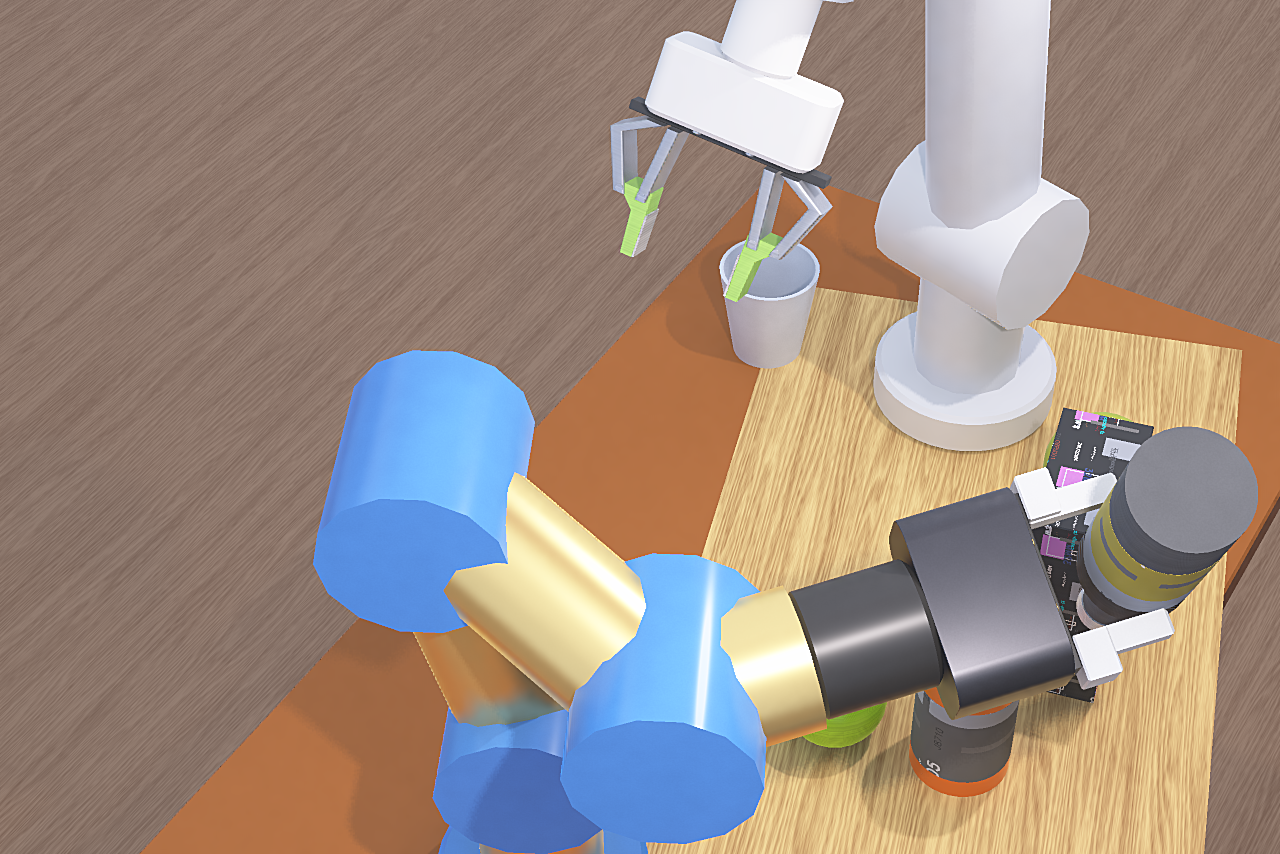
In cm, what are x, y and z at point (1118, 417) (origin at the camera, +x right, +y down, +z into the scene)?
(33.8, -0.7, 153.3)

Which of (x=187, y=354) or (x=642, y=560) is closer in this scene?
(x=642, y=560)

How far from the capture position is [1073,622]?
4.563 ft

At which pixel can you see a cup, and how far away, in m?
[772,320], 1.635 m

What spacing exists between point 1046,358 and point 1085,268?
1.616 metres

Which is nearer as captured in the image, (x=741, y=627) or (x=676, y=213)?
(x=741, y=627)

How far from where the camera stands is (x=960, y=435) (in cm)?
159.5

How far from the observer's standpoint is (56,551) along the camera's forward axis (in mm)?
2818

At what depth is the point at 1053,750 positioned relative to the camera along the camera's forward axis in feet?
4.625

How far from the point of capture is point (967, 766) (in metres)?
1.362

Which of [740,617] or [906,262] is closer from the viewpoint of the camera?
[740,617]

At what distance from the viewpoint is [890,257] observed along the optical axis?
157.3 centimetres

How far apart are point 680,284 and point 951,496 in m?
0.311

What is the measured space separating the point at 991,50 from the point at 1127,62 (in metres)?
2.303

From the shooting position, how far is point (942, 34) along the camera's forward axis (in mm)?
1388

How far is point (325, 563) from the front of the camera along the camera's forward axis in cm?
106.4

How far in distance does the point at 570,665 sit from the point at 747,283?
33.0 cm

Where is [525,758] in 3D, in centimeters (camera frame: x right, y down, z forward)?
(-6.1, 17.7, 116.1)
